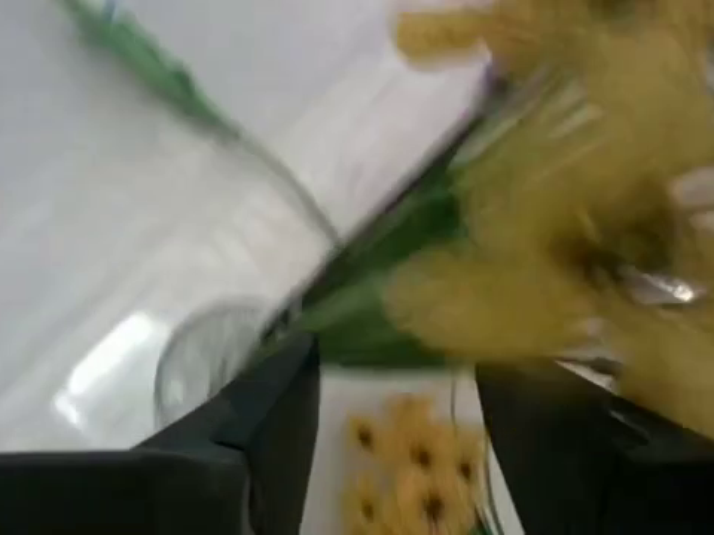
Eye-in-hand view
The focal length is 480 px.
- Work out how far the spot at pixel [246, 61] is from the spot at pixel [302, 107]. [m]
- Approximately 0.051m.
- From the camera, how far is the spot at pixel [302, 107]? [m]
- Roughly 0.349m.
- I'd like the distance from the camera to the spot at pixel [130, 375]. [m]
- It's 0.244m away.
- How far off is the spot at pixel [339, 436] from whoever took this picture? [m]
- 0.273m or so.
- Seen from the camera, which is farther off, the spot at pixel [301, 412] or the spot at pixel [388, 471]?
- My answer is the spot at pixel [388, 471].
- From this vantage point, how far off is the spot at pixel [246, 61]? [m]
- About 0.344m.
